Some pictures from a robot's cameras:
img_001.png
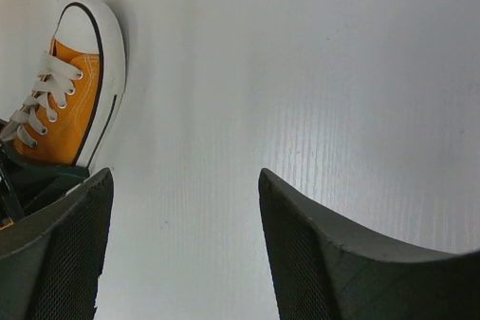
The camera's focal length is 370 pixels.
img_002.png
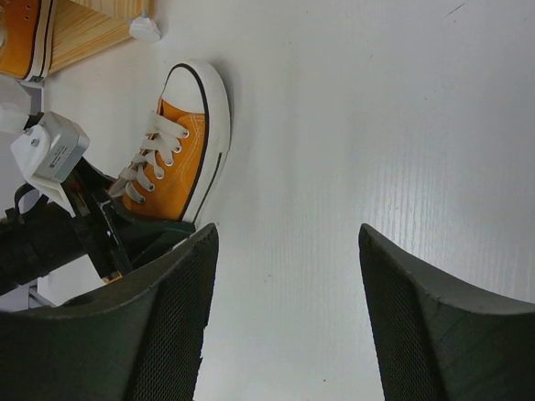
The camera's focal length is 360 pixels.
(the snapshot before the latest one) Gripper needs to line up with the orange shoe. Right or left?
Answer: Left
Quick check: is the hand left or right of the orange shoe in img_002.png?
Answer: Right
